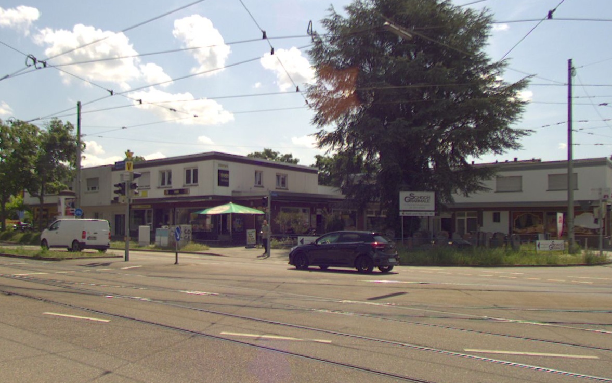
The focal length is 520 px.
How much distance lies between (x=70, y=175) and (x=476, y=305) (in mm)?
44111

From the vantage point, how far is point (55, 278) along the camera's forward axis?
47.5ft

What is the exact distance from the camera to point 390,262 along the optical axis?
17168mm

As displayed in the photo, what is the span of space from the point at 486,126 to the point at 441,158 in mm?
3210

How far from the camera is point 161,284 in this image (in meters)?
13.5

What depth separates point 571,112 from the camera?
34.0 metres

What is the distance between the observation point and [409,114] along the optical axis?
36016 millimetres

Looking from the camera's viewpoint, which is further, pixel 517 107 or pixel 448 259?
pixel 517 107

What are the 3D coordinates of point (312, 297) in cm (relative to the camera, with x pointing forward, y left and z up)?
(1164, -12, -231)

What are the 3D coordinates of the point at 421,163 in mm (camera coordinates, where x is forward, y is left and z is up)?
(37609, -7957, 1882)

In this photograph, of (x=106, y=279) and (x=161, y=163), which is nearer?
(x=106, y=279)

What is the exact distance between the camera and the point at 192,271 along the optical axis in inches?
690

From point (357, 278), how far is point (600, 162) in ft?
118

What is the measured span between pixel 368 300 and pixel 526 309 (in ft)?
9.79

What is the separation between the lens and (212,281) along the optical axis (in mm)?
14402

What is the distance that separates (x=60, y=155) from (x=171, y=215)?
11117 millimetres

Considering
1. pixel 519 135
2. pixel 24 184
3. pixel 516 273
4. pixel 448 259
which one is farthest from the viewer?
pixel 24 184

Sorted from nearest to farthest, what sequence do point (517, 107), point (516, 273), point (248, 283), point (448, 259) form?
point (248, 283) → point (516, 273) → point (448, 259) → point (517, 107)

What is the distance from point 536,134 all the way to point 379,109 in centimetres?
1005

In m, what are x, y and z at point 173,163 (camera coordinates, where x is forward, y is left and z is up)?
(42.03, 10.92, 2.24)

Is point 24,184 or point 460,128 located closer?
point 460,128

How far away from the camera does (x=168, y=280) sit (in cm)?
1441

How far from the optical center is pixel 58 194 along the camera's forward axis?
4849 cm
